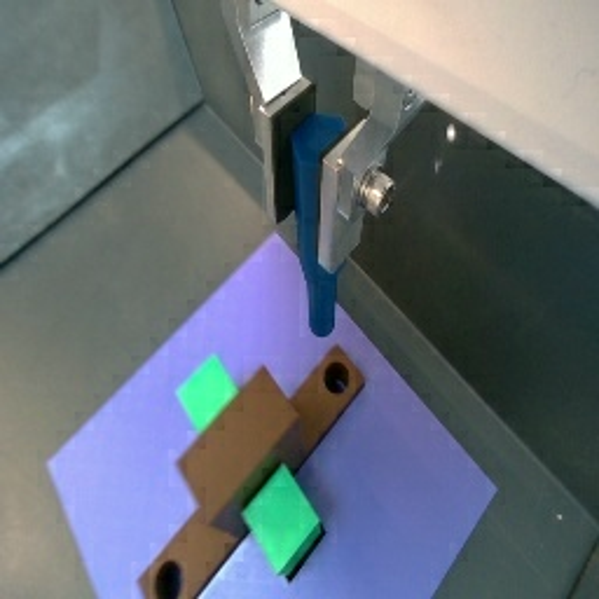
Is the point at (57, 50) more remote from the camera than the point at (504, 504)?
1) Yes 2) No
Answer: 1
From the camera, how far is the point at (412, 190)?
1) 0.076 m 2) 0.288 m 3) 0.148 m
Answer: 2
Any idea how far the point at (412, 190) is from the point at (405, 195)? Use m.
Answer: 0.008 m
